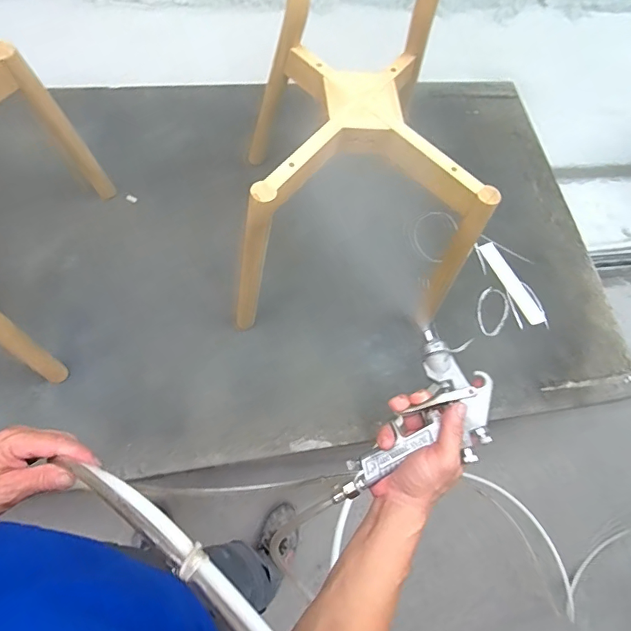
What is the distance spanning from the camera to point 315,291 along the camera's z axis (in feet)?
3.39

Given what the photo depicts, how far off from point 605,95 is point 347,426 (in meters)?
1.99

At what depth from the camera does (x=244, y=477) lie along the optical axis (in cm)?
114.7

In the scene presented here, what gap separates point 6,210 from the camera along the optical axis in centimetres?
107.6

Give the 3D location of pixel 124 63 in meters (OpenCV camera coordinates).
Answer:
(-0.836, -1.105, 2.016)

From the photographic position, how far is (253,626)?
0.31 m

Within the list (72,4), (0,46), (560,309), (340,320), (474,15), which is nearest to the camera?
(0,46)

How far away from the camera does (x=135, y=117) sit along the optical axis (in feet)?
4.01

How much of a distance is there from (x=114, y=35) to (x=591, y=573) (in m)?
2.59

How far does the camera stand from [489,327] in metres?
1.11

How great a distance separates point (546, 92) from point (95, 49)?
1984 mm

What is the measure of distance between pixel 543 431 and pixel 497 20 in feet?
6.09

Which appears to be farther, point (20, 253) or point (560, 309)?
point (560, 309)

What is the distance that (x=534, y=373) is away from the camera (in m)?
1.07

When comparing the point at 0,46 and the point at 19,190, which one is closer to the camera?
the point at 0,46

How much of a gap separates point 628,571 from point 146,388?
4.481 ft

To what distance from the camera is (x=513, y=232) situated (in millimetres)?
1240

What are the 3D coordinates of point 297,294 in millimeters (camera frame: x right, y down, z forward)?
(-40, -47, 1035)

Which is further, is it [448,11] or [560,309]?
[448,11]

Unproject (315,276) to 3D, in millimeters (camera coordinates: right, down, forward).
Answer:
(-1, -87, 1030)

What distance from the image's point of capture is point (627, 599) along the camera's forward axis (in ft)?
4.06

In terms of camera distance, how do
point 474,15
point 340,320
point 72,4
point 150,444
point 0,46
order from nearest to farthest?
point 0,46
point 150,444
point 340,320
point 72,4
point 474,15

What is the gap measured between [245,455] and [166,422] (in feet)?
0.58
